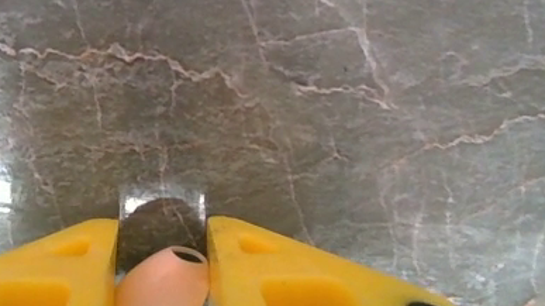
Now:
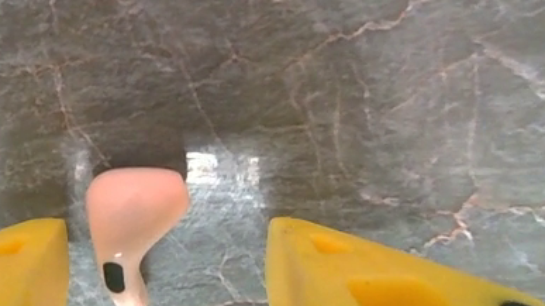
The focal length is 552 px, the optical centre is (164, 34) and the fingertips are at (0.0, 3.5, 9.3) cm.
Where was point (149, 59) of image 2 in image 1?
[256, 150]
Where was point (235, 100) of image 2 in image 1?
[328, 195]
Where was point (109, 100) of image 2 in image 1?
[209, 184]
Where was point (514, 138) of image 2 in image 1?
out of view
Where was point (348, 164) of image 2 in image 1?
[421, 262]
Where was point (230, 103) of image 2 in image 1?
[323, 197]
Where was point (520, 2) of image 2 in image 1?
out of view
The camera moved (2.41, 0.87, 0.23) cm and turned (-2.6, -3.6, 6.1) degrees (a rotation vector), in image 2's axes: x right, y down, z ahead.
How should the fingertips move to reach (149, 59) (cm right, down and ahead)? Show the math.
In image 1: (256, 150)
Lens distortion: small
Corrected for the turn = (256, 150) rotated by (2.6, 3.6, -6.1) degrees = (302, 113)
Disparity in x = 302 - 149 = 153 px
Pixels from centre = 302 - 164 = 138 px
Depth = (focal length * move right - pixels from centre * move ahead) / disparity = (552 * 2.41 - 138 * 0.23) / 153 = (1330.32 - 31.74) / 153 = 1298.58 / 153 = 8.5 cm
Right of the camera = (x - centre x) * depth / focal length = (149 - 164) * 8.5 / 552 = -0.2 cm
Down from the camera = (y - centre y) * depth / focal length = (59 - 34) * 8.5 / 552 = 0.4 cm
From the fingertips = (right, down, depth) - fingertips = (-0.2, 0.4, 8.5) - (0.0, 3.5, 9.3) = (-0.2, -3.1, -0.8) cm
If I closed now, would that point be between the fingertips? no
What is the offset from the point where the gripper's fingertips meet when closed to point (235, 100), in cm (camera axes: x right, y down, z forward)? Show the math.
In image 1: (328, 195)
Lens distortion: small
Corrected for the turn = (328, 195) rotated by (2.6, 3.6, -6.1) degrees = (379, 151)
Disparity in x = 379 - 235 = 144 px
Pixels from centre = 379 - 164 = 215 px
Depth = (focal length * move right - pixels from centre * move ahead) / disparity = (552 * 2.41 - 215 * 0.23) / 144 = (1330.32 - 49.45) / 144 = 1280.87 / 144 = 8.9 cm
Right of the camera = (x - centre x) * depth / focal length = (235 - 164) * 8.9 / 552 = 1.1 cm
Down from the camera = (y - centre y) * depth / focal length = (100 - 34) * 8.9 / 552 = 1.1 cm
From the fingertips = (right, down, depth) - fingertips = (1.1, 1.1, 8.9) - (0.0, 3.5, 9.3) = (1.1, -2.4, -0.4) cm
If I closed now, would that point be between the fingertips? no
